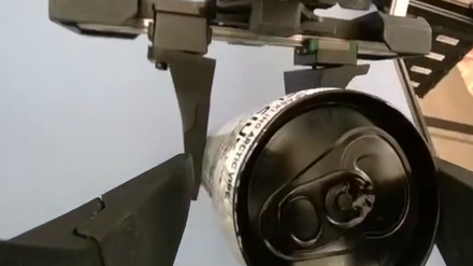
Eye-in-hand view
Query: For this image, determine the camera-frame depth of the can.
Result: 0.097 meters
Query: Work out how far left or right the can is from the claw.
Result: Right 0.004 meters
